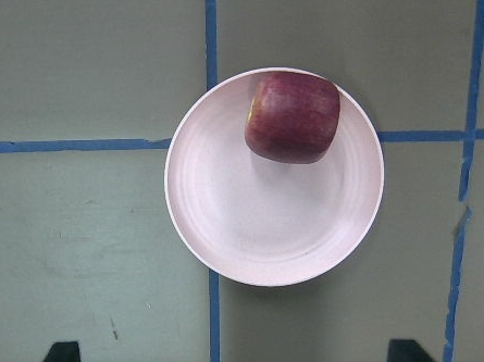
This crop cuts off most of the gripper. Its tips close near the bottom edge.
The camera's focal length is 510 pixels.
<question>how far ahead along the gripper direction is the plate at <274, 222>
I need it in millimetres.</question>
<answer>334</answer>
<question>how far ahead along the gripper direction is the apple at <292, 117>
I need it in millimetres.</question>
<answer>257</answer>
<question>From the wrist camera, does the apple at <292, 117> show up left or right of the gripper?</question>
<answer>right</answer>
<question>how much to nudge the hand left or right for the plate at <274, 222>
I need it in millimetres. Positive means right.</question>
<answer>56</answer>
